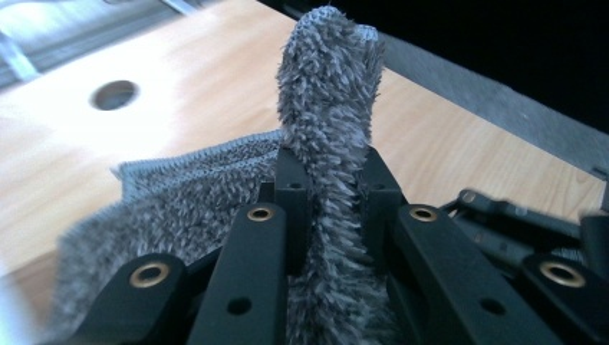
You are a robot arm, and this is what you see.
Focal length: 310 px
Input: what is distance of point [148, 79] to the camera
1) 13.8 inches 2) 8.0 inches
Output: 1
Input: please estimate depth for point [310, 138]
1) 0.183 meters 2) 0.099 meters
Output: 2
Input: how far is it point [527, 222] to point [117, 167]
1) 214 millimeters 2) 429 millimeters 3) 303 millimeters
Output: 3
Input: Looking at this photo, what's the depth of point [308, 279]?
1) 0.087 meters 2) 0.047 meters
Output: 1
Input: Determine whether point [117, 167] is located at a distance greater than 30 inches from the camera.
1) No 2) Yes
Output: 1
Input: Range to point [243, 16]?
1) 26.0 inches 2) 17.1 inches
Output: 2
